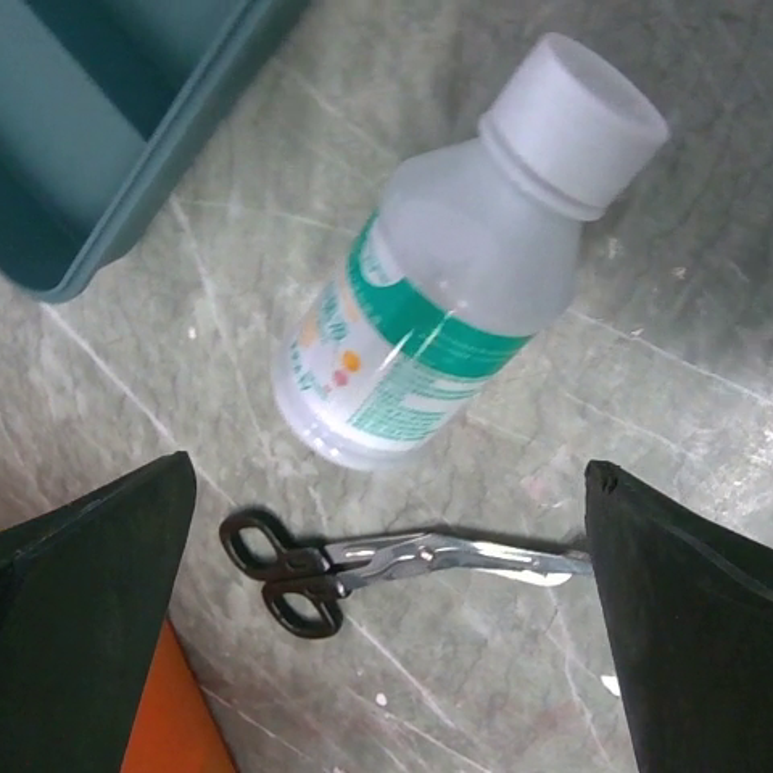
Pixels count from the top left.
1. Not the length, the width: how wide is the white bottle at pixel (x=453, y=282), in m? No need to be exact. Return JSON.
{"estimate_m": 0.04}
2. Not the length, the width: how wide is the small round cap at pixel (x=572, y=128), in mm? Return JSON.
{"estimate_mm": 27}
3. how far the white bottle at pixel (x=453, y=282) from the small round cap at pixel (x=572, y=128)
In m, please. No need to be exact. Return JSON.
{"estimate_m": 0.03}
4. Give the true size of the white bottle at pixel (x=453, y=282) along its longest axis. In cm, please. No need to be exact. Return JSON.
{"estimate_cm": 10}
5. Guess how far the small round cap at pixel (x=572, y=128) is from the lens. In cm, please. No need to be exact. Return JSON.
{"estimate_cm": 12}
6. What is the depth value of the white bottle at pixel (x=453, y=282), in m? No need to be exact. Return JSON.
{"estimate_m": 0.13}
